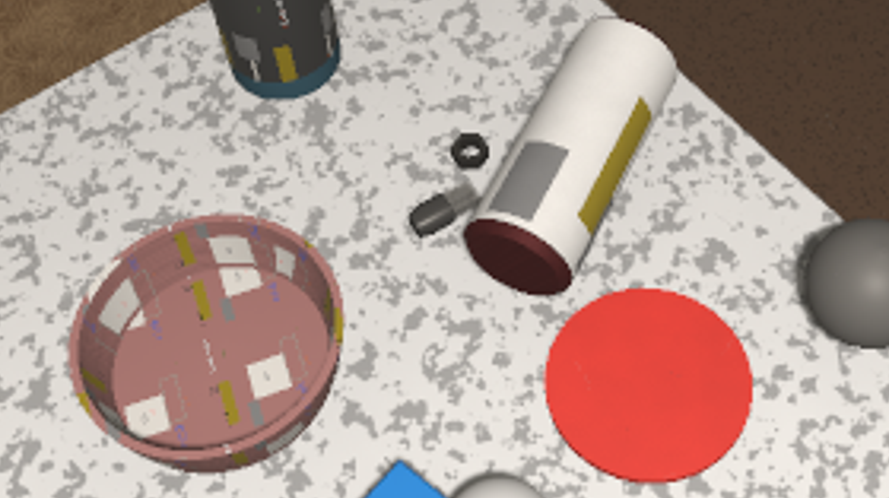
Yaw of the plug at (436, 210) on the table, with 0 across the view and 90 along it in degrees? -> 32 deg
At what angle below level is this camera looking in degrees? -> 60 deg
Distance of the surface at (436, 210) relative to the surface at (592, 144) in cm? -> 8.1 centimeters
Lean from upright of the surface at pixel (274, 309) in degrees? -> 90 deg
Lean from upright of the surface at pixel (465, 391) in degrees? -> 90 deg
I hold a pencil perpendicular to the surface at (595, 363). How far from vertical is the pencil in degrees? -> 0 deg
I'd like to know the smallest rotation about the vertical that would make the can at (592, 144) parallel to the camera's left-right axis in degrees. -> 63 deg
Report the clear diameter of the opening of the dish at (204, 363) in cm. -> 10.7 centimeters
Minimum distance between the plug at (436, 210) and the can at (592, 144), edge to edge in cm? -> 1.1 centimeters
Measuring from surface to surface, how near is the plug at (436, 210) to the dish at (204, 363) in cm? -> 5.0 centimeters
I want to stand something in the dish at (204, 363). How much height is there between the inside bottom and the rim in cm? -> 3.1 centimeters
